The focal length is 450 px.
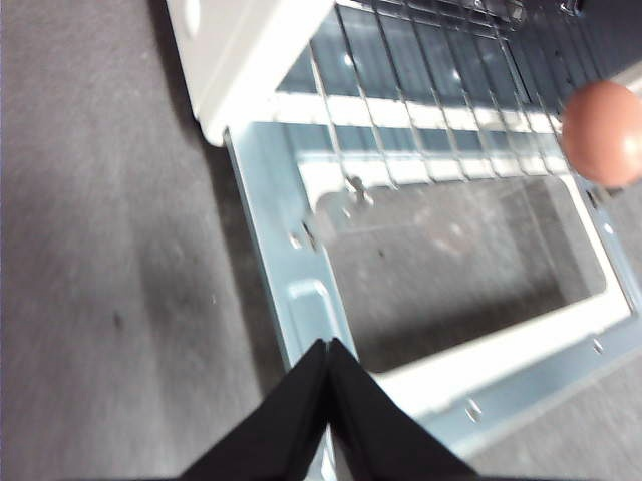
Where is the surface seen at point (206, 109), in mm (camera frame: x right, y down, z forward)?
(-52, -56, 195)

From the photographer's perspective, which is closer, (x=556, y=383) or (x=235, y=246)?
(x=235, y=246)

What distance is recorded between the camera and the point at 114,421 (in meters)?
0.175

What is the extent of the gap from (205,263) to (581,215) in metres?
0.286

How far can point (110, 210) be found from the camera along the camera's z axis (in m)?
0.201

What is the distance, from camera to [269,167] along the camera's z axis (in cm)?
20.4

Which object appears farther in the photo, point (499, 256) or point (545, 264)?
point (545, 264)

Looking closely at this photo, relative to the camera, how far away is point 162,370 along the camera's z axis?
19.0 cm

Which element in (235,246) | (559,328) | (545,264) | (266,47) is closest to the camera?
(266,47)

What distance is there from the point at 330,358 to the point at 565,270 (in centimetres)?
32.4

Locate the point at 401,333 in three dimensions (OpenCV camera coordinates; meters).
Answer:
(0.042, 0.053, 0.262)

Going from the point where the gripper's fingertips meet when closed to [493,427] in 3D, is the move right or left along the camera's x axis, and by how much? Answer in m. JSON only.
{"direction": "right", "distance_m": 0.077}

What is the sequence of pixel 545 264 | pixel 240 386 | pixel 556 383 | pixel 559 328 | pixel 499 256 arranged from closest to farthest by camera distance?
1. pixel 240 386
2. pixel 556 383
3. pixel 559 328
4. pixel 499 256
5. pixel 545 264

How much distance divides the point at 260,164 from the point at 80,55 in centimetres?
10.5

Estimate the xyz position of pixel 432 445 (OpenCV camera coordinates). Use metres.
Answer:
(0.016, 0.032, 0.071)

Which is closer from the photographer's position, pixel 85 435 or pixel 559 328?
pixel 85 435

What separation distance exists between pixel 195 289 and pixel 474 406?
14.2 centimetres

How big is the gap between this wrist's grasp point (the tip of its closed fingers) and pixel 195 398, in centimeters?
9.7

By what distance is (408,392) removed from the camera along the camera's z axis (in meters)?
0.202

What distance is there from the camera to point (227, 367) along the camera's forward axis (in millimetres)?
204

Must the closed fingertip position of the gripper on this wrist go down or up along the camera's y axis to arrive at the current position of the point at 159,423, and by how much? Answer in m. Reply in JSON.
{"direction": "down", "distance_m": 0.043}

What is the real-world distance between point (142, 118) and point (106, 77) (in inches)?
1.00

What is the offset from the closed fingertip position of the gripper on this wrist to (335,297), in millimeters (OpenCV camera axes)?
(2, -5, 74)

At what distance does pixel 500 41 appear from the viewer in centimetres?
38.2

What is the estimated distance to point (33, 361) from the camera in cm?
16.9

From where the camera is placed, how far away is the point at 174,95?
0.780ft

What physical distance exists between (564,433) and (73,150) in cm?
33.4
